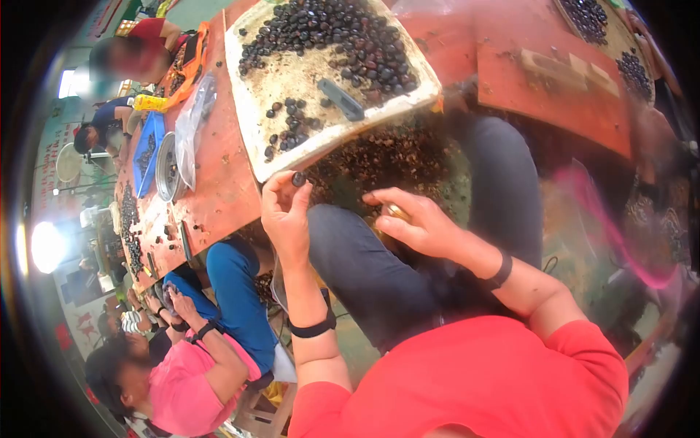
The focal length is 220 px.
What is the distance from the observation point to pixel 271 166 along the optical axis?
0.457m

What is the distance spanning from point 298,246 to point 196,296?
72.7cm

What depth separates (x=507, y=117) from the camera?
645 millimetres

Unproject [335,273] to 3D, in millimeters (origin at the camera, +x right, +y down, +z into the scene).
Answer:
(-58, 101, 426)

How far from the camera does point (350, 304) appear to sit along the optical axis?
0.441m

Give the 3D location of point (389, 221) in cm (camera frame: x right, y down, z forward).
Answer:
(3.0, 0.1, 27.2)

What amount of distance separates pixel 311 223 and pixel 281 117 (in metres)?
0.262

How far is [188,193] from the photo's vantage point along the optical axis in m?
0.568

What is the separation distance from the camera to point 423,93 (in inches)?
14.12

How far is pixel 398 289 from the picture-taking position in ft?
1.354

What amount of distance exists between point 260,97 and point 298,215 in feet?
1.269

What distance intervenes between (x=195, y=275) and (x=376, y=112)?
3.772ft

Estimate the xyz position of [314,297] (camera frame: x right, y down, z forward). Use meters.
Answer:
(-0.081, 0.121, 0.338)

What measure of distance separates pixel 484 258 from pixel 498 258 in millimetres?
29

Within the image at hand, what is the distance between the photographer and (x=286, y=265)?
1.033ft

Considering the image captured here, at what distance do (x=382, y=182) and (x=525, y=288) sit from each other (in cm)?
61.1

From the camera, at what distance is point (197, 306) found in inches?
23.23

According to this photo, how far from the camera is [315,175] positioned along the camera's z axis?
86.4cm
